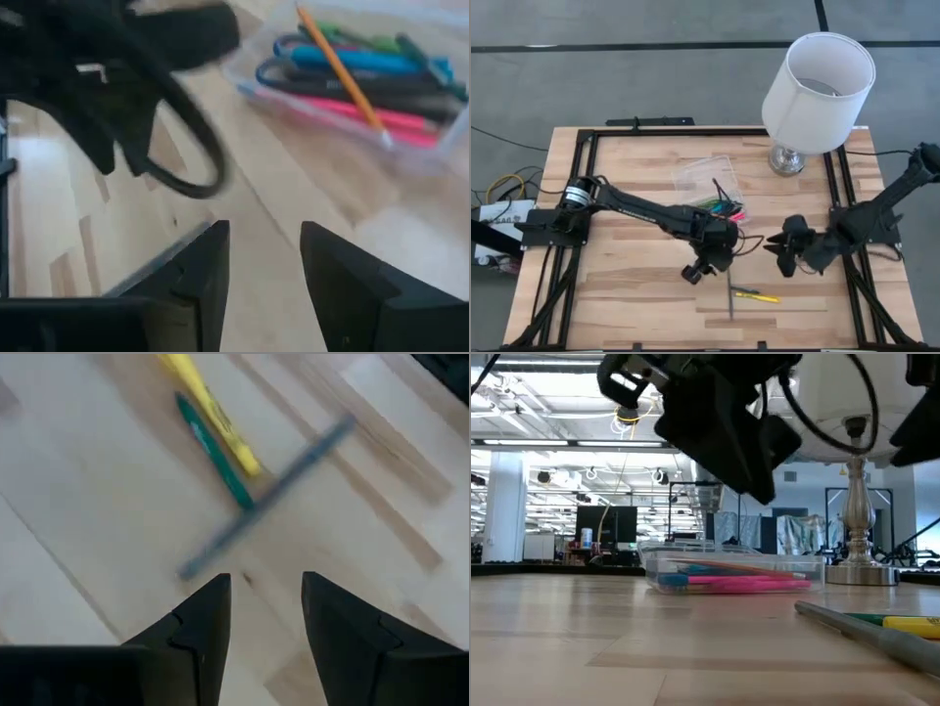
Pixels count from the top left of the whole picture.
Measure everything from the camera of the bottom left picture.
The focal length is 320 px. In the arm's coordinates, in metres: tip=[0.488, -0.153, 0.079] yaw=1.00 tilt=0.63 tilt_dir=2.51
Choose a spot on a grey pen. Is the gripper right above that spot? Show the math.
Grey pen: at (266, 496)
Spot straight below the gripper: (252, 603)
Gap right in the image ≈ 0.009 m
Gap up in the image ≈ 0.065 m
Image right, in the arm's axes = (cos(yaw), sin(yaw)) = (cos(1.00), sin(1.00)) = (0.540, 0.841)
Image up, in the arm's axes = (-sin(yaw), cos(yaw)) = (-0.841, 0.540)
Move = gap right * image right + gap up * image up = 0.009 * (0.540, 0.841) + 0.065 * (-0.841, 0.540) = (-0.050, 0.043) m
Target = tip + move = (0.488, -0.153) + (-0.050, 0.043) = (0.438, -0.110) m
Length of the move = sqrt((-0.050)^2 + 0.043^2) = 0.066 m
Lined up (within 0.02 m)? 0.066 >= 0.02, so no
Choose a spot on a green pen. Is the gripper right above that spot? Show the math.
Green pen: at (213, 452)
Spot straight below the gripper: (252, 603)
Gap right in the image ≈ -0.024 m
Gap up in the image ≈ 0.091 m
Image right, in the arm's axes = (cos(yaw), sin(yaw)) = (cos(1.00), sin(1.00)) = (0.540, 0.841)
Image up, in the arm's axes = (-sin(yaw), cos(yaw)) = (-0.841, 0.540)
Move = gap right * image right + gap up * image up = -0.024 * (0.540, 0.841) + 0.091 * (-0.841, 0.540) = (-0.089, 0.029) m
Target = tip + move = (0.488, -0.153) + (-0.089, 0.029) = (0.399, -0.124) m
Length of the move = sqrt((-0.089)^2 + 0.029^2) = 0.094 m
Lined up (within 0.02 m)? 0.094 >= 0.02, so no
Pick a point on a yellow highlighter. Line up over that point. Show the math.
Yellow highlighter: at (208, 408)
Spot straight below the gripper: (252, 603)
Gap right in the image ≈ -0.027 m
Gap up in the image ≈ 0.119 m
Image right, in the arm's axes = (cos(yaw), sin(yaw)) = (cos(1.00), sin(1.00)) = (0.540, 0.841)
Image up, in the arm's axes = (-sin(yaw), cos(yaw)) = (-0.841, 0.540)
Move = gap right * image right + gap up * image up = -0.027 * (0.540, 0.841) + 0.119 * (-0.841, 0.540) = (-0.115, 0.042) m
Target = tip + move = (0.488, -0.153) + (-0.115, 0.042) = (0.373, -0.111) m
Length of the move = sqrt((-0.115)^2 + 0.042^2) = 0.122 m
Lined up to begin with (within 0.02 m)? 0.122 >= 0.02, so no
